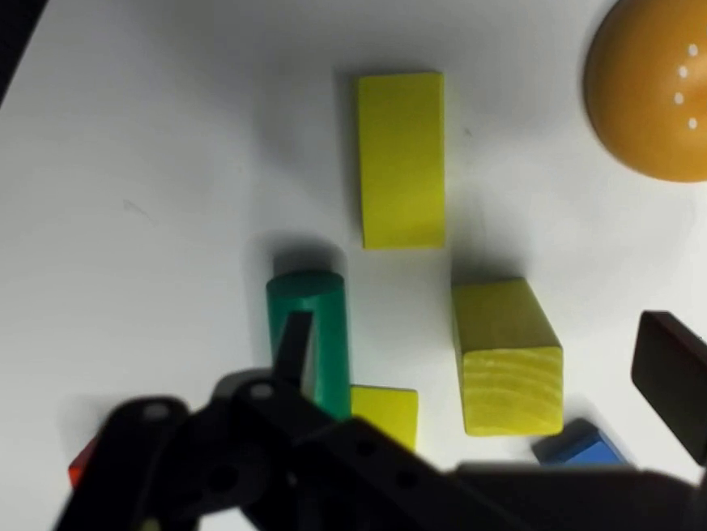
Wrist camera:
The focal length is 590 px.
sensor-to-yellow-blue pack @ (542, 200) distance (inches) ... no yellow-blue pack visible
the spot at pixel (613, 42) or the spot at pixel (94, 368) in front ... spot at pixel (613, 42)
the spot at pixel (662, 209)–the green block @ (330, 340) distance (inches) ... 5.0
